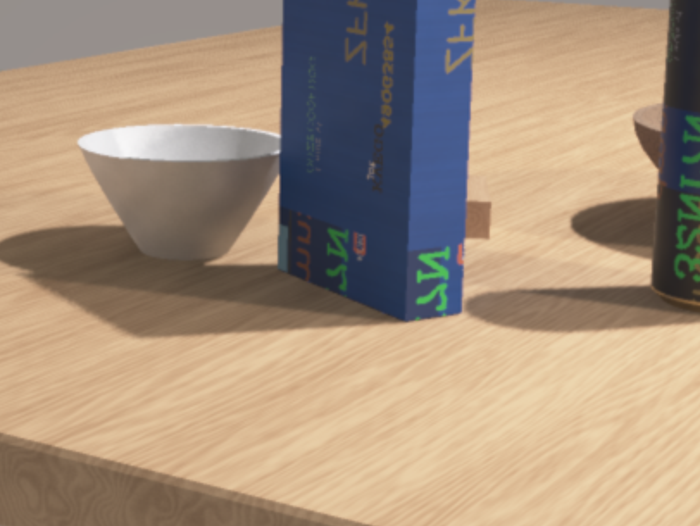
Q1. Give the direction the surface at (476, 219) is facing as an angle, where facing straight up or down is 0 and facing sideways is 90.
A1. 90°

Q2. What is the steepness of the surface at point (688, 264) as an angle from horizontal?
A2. 90°

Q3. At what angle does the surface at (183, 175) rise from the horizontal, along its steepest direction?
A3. 65°

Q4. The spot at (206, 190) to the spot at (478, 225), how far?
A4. 14.0 centimetres

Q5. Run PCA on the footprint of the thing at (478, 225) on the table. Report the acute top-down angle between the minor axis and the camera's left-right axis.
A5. 1°

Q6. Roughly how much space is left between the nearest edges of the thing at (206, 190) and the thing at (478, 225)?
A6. 8.5 centimetres

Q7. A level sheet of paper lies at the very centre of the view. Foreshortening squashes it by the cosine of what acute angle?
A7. 76°

